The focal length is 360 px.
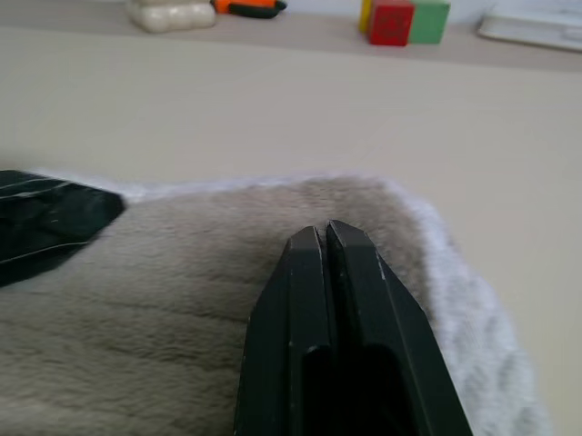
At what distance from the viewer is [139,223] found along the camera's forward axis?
11.3 centimetres

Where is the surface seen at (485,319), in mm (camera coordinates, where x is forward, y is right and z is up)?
(83, 46, -24)

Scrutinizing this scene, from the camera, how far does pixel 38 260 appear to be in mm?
97

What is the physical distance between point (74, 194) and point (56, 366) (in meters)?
0.06

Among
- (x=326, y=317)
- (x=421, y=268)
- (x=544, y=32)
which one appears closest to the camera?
(x=326, y=317)

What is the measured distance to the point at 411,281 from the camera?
0.283 ft

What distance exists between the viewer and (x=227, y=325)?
8.5 centimetres

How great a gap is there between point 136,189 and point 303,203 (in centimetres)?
6.0

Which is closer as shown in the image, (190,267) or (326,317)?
(326,317)

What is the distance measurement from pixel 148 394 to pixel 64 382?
18 millimetres

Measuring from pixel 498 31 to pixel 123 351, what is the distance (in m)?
0.50

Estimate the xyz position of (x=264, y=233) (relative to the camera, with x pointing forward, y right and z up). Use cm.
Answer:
(10.8, -0.7, -0.5)

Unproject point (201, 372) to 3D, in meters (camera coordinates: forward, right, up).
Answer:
(0.077, -0.018, -0.033)

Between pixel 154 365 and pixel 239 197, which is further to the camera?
pixel 239 197

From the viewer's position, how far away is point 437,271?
8.6 centimetres

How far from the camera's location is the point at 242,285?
0.10m

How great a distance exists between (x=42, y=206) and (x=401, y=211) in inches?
4.11

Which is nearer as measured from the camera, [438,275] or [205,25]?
[438,275]

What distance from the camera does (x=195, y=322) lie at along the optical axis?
8.6cm

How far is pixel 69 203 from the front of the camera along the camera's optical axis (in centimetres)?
11.0

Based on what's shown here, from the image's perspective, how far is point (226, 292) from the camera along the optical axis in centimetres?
9.3

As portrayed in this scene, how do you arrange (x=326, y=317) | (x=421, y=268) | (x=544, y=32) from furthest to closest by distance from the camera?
(x=544, y=32) > (x=421, y=268) > (x=326, y=317)

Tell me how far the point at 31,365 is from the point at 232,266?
5.0 cm
